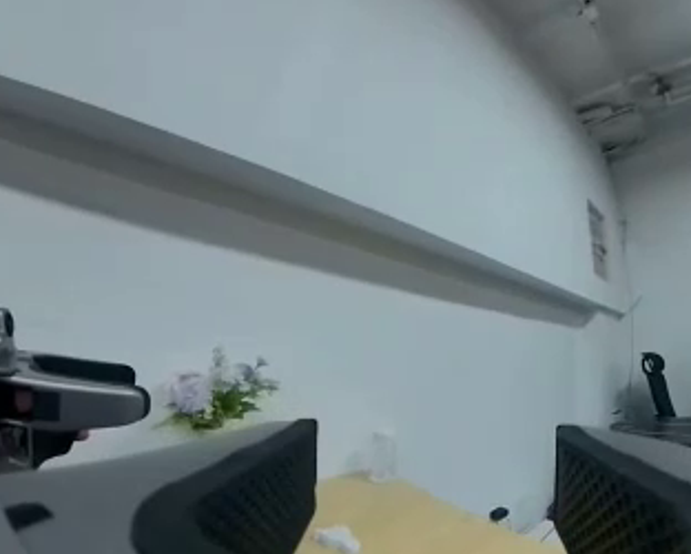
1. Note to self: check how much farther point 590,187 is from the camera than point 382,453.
1084 millimetres.
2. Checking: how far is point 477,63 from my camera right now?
1280 millimetres.
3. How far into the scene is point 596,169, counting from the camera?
2107 millimetres.
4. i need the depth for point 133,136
637 millimetres.
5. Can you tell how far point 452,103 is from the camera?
1126 millimetres.
